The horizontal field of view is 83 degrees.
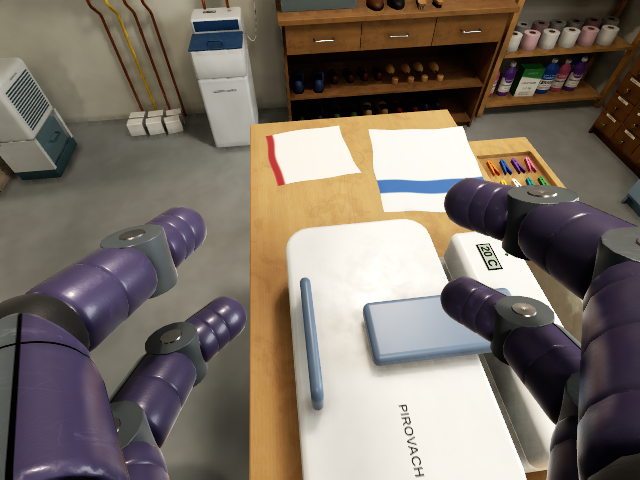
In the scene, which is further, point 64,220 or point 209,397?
point 64,220

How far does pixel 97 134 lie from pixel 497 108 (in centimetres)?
303.6

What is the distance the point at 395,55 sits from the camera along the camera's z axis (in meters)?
2.638

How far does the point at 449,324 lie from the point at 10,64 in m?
2.681

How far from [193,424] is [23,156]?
1964mm

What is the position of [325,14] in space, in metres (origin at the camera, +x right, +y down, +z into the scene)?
(0.030, -1.232, 1.971)

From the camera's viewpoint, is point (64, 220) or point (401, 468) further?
point (64, 220)

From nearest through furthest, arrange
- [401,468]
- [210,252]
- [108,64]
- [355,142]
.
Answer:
[401,468] < [355,142] < [210,252] < [108,64]

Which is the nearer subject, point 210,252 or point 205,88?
point 210,252

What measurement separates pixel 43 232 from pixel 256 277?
1.911m

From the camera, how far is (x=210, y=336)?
0.475ft

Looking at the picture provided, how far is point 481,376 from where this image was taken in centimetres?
54.1

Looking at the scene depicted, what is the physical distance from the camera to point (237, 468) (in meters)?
1.331

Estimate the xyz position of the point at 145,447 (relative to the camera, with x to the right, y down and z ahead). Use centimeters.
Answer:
(-4.8, 5.6, 9.8)

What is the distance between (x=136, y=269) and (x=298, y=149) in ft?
3.388

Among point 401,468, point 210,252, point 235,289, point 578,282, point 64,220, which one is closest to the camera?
point 578,282

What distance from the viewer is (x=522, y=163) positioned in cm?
124.5

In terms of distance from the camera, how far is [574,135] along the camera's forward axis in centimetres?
258.5

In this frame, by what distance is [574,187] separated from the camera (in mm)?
2248

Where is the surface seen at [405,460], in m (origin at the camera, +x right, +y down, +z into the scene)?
(0.112, 0.290, 0.474)

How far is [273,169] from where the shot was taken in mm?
1040

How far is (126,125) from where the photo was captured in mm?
2558

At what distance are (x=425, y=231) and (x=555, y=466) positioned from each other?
2.160 ft
